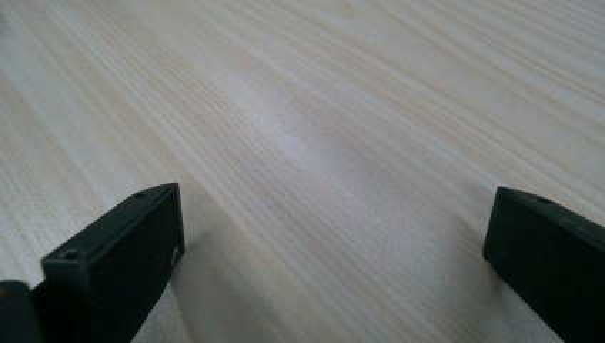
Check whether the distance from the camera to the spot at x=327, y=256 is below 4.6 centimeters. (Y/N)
N
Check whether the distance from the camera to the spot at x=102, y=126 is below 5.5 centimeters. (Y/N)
N
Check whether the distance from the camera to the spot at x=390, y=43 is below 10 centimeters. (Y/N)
N
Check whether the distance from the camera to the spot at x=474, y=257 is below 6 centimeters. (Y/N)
N
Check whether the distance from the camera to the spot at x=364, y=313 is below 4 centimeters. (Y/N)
N
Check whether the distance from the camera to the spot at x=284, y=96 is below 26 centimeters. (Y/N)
Y
